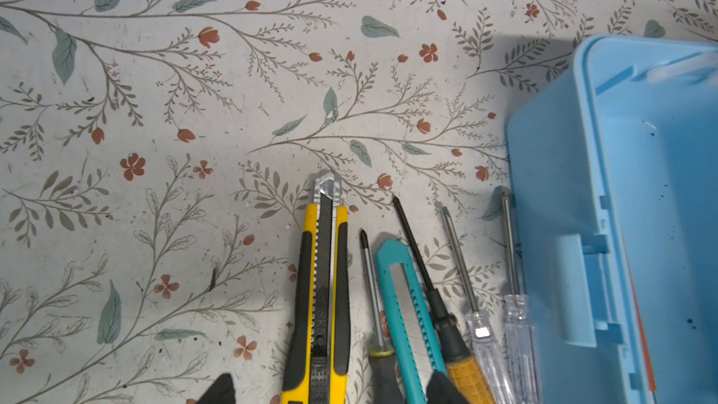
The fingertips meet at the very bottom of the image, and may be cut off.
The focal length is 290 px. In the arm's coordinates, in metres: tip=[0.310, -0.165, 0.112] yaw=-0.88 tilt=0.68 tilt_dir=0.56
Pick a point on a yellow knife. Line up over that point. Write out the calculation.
Yellow knife: pixel (321, 323)
Where the gripper would land: (312, 344)
Gap right in the image ≈ 0.005 m
Gap up in the image ≈ 0.011 m
Image right, in the arm's axes = (cos(yaw), sin(yaw)) = (cos(-0.88), sin(-0.88)) = (0.637, -0.771)
Image up, in the arm's axes = (-sin(yaw), cos(yaw)) = (0.771, 0.637)
Move = gap right * image right + gap up * image up = 0.005 * (0.637, -0.771) + 0.011 * (0.771, 0.637) = (0.012, 0.003) m
Goal = tip + move = (0.310, -0.165) + (0.012, 0.003) = (0.322, -0.162) m
Length of the move = sqrt(0.012^2 + 0.003^2) = 0.012 m
Lined up before the move (within 0.02 m)? 0.012 < 0.02, so yes
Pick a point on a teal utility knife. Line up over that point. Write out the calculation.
Teal utility knife: pixel (406, 314)
Where the gripper would land: (312, 344)
Gap right in the image ≈ 0.066 m
Gap up in the image ≈ 0.014 m
Image right, in the arm's axes = (cos(yaw), sin(yaw)) = (cos(-0.88), sin(-0.88)) = (0.637, -0.771)
Image up, in the arm's axes = (-sin(yaw), cos(yaw)) = (0.771, 0.637)
Move = gap right * image right + gap up * image up = 0.066 * (0.637, -0.771) + 0.014 * (0.771, 0.637) = (0.053, -0.042) m
Goal = tip + move = (0.310, -0.165) + (0.053, -0.042) = (0.363, -0.207) m
Length of the move = sqrt(0.053^2 + (-0.042)^2) = 0.068 m
Lined up before the move (within 0.02 m)? 0.068 >= 0.02, so no
